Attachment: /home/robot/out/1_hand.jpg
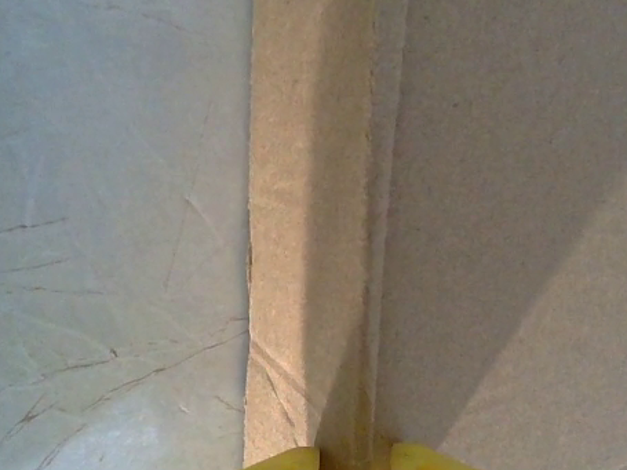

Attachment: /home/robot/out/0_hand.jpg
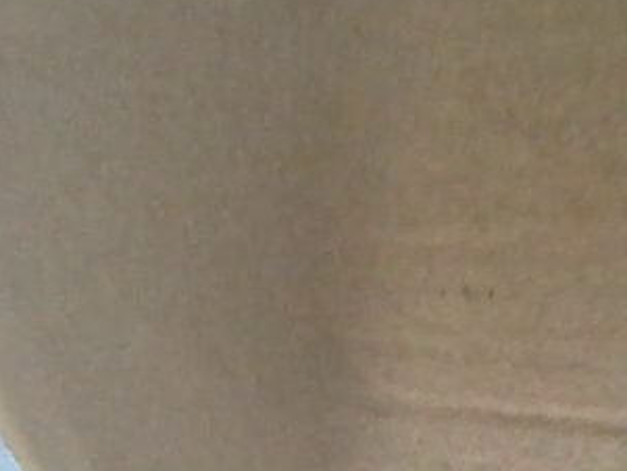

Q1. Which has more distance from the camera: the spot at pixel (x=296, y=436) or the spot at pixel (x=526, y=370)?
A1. the spot at pixel (x=296, y=436)

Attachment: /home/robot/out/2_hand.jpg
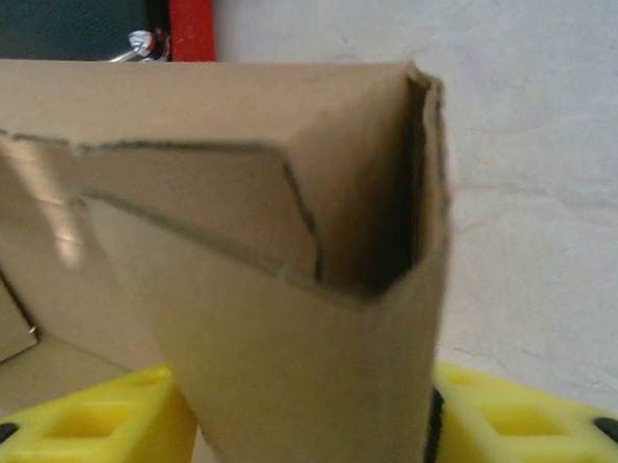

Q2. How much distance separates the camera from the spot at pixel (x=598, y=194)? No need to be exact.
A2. around 27 centimeters

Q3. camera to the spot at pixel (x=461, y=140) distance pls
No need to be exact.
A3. around 30 centimeters

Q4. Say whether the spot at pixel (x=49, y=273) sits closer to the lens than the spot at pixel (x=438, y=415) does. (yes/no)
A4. no

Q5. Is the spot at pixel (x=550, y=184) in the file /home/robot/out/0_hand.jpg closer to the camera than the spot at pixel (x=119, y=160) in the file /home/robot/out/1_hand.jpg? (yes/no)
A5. yes

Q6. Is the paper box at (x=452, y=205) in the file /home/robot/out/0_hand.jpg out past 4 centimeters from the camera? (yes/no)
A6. yes

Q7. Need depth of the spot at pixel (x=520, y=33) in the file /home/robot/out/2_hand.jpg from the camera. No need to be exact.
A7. around 29 centimeters

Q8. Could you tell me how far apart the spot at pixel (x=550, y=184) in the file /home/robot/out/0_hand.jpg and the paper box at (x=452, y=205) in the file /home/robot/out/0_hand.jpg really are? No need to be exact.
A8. around 1 centimeter

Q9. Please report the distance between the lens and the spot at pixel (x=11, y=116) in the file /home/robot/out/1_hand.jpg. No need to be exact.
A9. around 8 centimeters

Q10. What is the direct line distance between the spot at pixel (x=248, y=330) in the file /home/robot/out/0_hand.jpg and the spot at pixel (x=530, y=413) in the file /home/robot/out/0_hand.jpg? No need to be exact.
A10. around 4 centimeters

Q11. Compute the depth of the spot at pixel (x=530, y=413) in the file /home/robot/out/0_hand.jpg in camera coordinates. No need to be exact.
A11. around 8 centimeters

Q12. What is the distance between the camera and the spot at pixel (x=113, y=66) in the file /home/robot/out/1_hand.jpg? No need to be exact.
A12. around 9 centimeters

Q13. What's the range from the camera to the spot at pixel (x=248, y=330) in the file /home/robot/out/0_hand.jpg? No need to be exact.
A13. around 10 centimeters

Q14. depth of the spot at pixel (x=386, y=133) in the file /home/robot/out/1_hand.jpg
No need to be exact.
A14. around 8 centimeters

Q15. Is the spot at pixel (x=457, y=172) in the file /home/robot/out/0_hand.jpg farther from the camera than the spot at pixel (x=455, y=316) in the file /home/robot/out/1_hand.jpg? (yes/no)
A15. no

